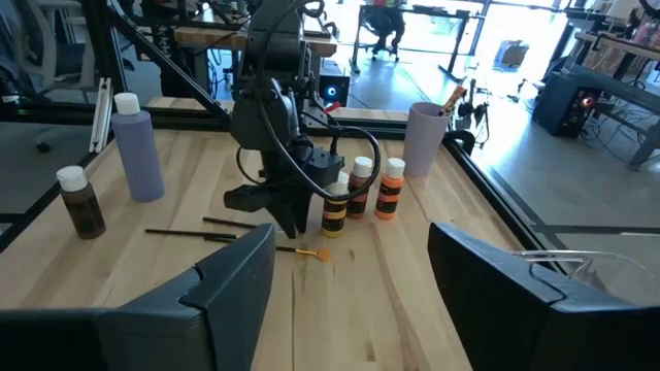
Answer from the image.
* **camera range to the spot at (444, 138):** 0.788m
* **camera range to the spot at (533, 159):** 2.690m
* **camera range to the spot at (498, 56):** 4.424m
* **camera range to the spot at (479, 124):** 2.667m
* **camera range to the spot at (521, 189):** 2.291m
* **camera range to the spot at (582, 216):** 2.075m
